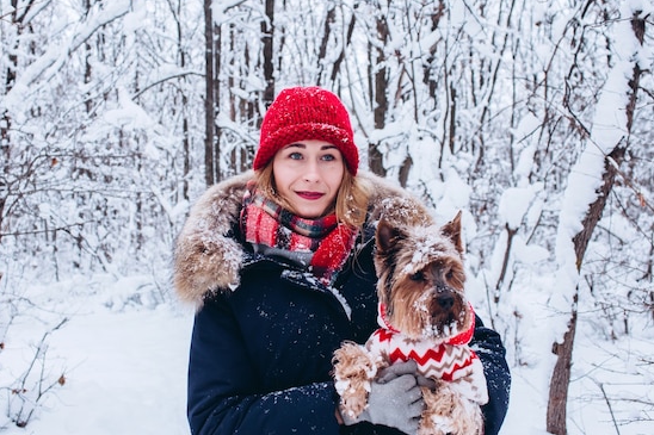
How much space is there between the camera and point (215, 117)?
8.42 m

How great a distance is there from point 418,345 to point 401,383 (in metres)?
0.20

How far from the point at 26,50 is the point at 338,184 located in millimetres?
11460

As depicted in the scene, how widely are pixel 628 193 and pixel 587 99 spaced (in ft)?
19.2

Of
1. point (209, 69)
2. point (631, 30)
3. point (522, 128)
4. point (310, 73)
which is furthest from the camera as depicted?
point (310, 73)

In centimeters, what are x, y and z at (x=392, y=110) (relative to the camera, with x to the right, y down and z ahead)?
(99, -164, 760)

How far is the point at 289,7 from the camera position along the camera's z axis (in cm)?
1204

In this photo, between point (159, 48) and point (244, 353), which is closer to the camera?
point (244, 353)

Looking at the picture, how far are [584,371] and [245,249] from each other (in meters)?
5.77

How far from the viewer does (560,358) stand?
411cm

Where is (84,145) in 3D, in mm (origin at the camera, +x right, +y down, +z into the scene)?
(-3631, -1069, 7289)

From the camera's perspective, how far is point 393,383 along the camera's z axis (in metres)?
1.78

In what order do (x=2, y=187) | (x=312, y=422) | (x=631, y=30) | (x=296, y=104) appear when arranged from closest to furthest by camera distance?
(x=312, y=422) < (x=296, y=104) < (x=631, y=30) < (x=2, y=187)

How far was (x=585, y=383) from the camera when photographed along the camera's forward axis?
6391 millimetres

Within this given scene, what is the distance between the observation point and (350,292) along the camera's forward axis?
2020 mm

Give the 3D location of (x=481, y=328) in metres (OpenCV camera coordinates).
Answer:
(0.70, 0.50, 2.30)

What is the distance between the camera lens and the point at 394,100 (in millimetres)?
7236

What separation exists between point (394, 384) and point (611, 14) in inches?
188

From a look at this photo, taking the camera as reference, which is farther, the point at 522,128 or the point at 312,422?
the point at 522,128

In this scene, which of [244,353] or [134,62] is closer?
[244,353]

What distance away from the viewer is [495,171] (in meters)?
13.1

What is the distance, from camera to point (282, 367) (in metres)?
1.87

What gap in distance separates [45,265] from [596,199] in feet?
47.9
